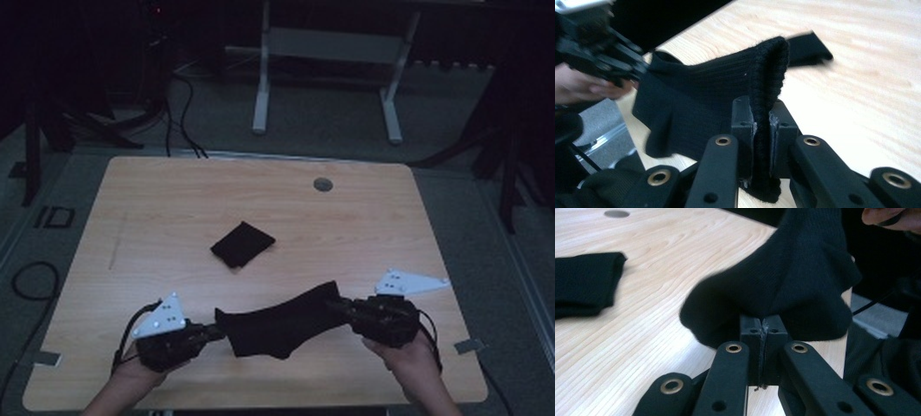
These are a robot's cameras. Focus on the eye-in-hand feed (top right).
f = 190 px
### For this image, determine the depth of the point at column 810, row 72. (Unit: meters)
roughly 0.319 meters

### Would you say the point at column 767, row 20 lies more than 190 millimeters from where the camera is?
yes

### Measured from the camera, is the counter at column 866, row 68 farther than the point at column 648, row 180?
yes

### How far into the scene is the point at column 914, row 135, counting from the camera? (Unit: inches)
roughly 8.5 inches

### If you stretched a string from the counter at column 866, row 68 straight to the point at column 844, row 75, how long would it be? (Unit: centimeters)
roughly 3.4 centimeters

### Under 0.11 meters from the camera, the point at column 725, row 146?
yes

